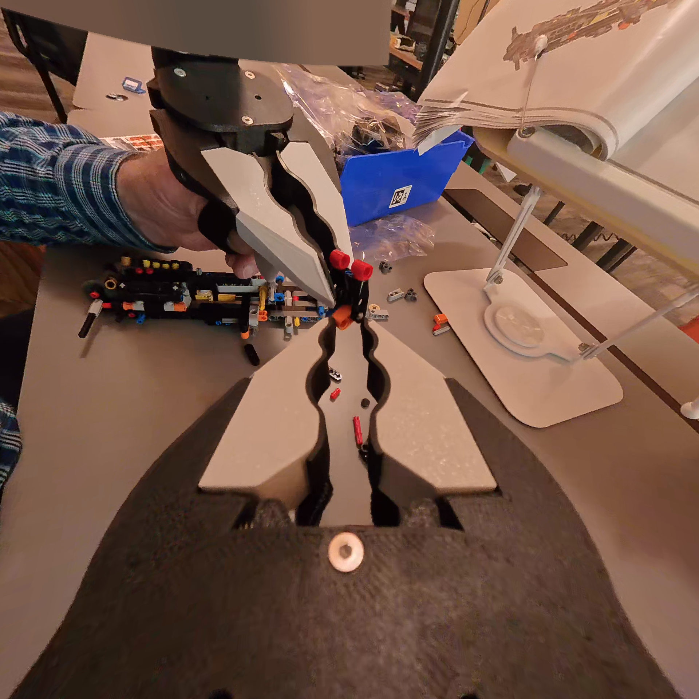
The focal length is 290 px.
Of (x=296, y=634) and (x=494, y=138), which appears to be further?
(x=494, y=138)

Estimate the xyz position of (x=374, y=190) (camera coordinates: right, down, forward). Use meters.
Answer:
(0.033, -0.217, 0.399)

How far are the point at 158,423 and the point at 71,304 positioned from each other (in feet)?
0.496

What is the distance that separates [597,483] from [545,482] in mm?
275

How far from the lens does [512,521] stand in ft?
0.189

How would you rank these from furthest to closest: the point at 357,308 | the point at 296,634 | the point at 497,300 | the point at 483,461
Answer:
the point at 497,300 → the point at 357,308 → the point at 483,461 → the point at 296,634

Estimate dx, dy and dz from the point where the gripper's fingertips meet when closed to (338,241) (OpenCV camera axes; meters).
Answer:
(-0.007, -0.043, 0.006)

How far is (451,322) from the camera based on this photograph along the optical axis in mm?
344

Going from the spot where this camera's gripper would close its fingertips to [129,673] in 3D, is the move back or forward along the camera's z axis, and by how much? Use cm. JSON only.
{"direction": "back", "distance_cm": 11.5}

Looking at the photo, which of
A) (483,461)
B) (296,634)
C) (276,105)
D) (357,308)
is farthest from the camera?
(276,105)

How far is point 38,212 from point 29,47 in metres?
1.673

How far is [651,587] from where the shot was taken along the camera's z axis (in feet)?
0.705

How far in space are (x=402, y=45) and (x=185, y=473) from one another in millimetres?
3346

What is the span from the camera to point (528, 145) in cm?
23.5

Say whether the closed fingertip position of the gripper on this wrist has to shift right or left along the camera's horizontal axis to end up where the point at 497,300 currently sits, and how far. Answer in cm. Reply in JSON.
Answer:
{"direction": "right", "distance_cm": 19.2}

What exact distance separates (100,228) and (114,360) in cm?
11.6

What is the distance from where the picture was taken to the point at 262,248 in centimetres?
15.1

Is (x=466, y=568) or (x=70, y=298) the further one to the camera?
(x=70, y=298)

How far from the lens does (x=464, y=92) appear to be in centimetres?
28.9

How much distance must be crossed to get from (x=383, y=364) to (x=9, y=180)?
336mm

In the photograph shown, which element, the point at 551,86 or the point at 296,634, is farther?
the point at 551,86

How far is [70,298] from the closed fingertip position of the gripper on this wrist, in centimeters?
28.0

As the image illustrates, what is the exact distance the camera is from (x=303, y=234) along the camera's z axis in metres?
0.186

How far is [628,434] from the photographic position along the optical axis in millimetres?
298

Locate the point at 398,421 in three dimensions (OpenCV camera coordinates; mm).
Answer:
(13, 19, 79)

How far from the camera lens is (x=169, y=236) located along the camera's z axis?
242 mm

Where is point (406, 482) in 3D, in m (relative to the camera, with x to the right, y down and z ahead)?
(0.013, 0.031, 0.068)
